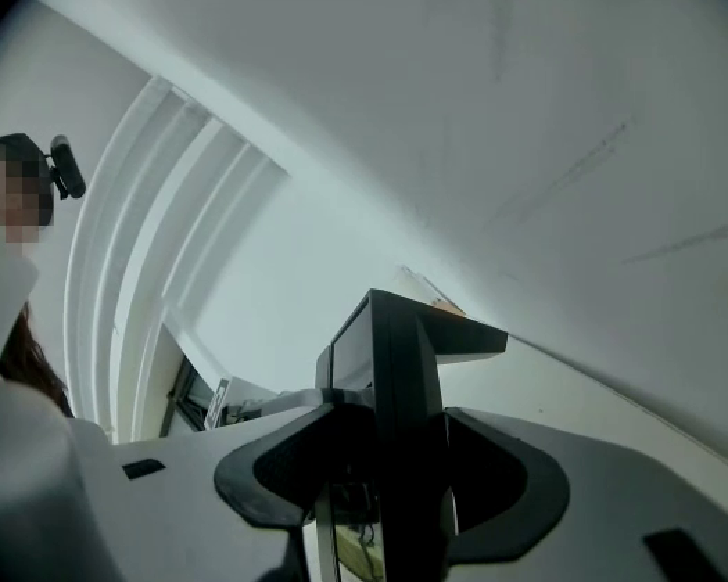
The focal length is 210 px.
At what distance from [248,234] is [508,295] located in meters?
0.973

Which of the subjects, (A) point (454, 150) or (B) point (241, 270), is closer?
(A) point (454, 150)

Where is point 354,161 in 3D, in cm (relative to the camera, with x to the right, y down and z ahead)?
(-1.0, -11.2, 16.7)

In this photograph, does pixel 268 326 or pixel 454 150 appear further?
pixel 268 326

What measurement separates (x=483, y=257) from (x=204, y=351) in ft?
4.003

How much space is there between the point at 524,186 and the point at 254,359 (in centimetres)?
102.6

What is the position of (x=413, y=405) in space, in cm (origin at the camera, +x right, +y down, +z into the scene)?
(2.3, 5.5, 9.1)

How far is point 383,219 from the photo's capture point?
0.292 meters

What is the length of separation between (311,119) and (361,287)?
62.6cm

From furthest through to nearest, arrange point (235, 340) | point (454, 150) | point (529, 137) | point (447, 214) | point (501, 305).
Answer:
1. point (235, 340)
2. point (501, 305)
3. point (447, 214)
4. point (454, 150)
5. point (529, 137)

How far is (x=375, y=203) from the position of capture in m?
0.245

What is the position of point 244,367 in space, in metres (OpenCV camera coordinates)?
(-0.553, 0.345, 0.874)

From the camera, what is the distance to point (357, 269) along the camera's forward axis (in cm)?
75.8

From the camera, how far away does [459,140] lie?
6.3cm

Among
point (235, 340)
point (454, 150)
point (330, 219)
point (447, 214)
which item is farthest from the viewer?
point (235, 340)

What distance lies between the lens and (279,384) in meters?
0.836

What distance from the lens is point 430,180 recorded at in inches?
4.14

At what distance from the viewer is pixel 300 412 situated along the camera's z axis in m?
0.092

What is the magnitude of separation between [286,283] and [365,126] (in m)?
0.782

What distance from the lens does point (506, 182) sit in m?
0.062

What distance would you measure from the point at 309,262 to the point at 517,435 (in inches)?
31.59

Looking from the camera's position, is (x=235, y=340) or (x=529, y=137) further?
(x=235, y=340)

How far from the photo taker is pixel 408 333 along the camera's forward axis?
106mm
